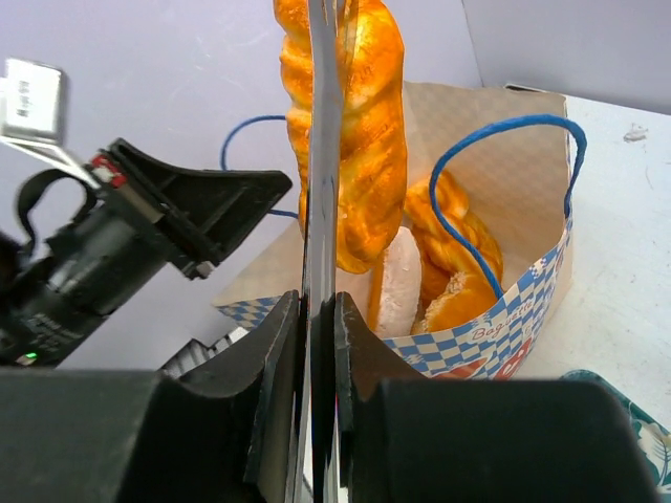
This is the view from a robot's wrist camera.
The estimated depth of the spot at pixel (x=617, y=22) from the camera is 54.9cm.
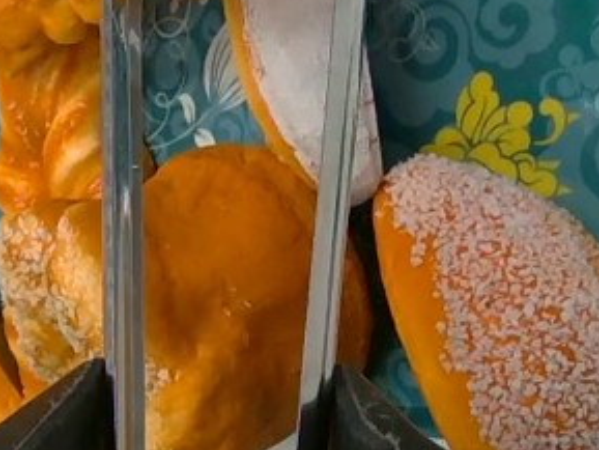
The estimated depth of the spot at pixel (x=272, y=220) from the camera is 25.3cm.
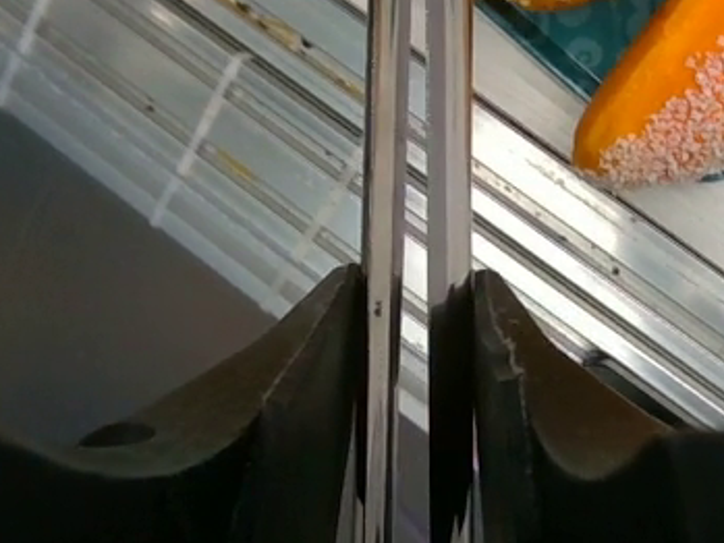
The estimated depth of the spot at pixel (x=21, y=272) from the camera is 42.9cm.
